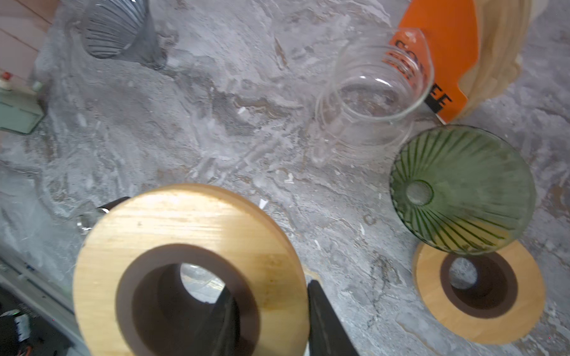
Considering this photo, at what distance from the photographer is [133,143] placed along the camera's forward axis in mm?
329

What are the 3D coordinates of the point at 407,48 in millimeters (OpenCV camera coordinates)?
(135, -135, 241)

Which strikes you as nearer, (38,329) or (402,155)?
(402,155)

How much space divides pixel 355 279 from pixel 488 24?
0.818ft

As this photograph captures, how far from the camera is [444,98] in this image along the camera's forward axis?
0.237 meters

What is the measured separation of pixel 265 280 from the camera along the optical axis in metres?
0.079

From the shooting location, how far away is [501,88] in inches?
8.88

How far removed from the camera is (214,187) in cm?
8.2

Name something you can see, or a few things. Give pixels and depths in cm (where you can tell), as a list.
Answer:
- orange pack (442, 35): 19.9 cm
- green glass dripper (461, 189)
- grey glass dripper (116, 22)
- pale green bottle (8, 107)
- wooden ring (523, 298)

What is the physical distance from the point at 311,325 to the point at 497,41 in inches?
9.98

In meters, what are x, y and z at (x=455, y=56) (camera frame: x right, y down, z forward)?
(0.153, -0.103, 0.199)

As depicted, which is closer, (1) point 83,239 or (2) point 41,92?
(1) point 83,239

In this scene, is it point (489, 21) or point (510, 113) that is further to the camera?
point (510, 113)

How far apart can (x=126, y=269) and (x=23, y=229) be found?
1.603 feet

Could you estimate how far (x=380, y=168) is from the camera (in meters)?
0.263

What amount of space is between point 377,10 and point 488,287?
32.4 cm

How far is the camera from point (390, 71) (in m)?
0.274

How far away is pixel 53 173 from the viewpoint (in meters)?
0.351
